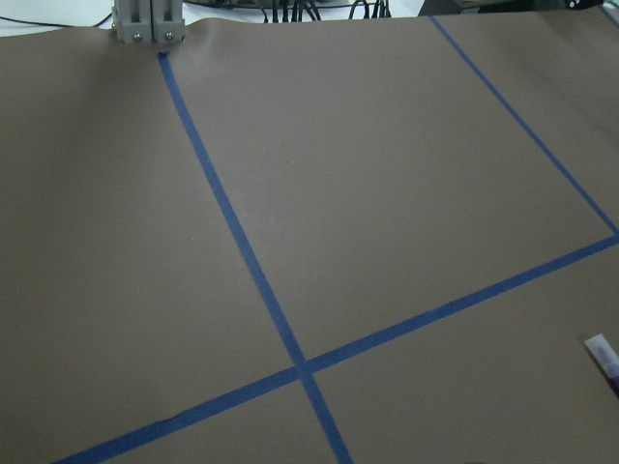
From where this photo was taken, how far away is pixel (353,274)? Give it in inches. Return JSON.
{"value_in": 15.4}
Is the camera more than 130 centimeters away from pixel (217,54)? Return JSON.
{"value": false}
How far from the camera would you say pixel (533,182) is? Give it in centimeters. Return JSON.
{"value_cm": 53.2}
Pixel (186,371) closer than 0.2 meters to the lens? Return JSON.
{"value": false}
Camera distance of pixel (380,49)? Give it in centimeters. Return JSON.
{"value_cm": 62.5}
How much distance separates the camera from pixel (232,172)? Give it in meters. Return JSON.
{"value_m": 0.427}
